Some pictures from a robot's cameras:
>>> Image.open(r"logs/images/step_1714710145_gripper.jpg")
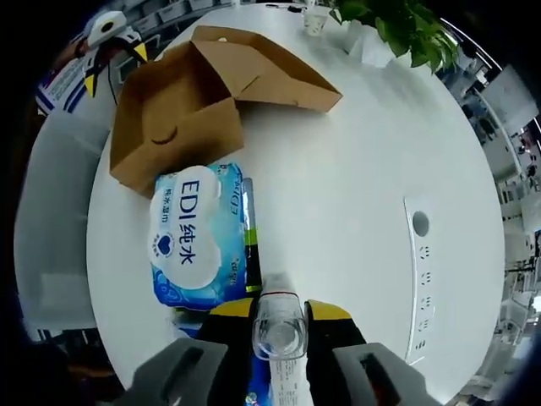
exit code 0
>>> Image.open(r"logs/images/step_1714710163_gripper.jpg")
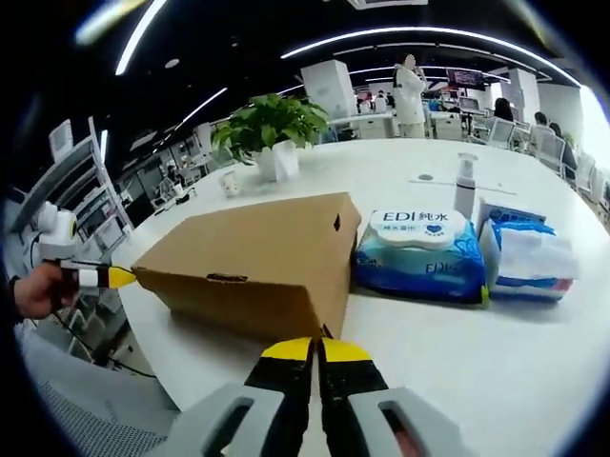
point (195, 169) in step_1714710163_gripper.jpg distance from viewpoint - 4425 millimeters
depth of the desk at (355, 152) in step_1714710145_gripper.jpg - 233 millimeters
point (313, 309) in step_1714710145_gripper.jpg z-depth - 92 millimeters
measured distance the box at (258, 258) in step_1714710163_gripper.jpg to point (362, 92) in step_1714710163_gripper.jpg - 6453 millimeters
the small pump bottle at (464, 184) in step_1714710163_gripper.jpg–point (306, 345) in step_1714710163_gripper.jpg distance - 252 millimeters
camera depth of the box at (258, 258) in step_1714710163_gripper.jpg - 136 millimeters
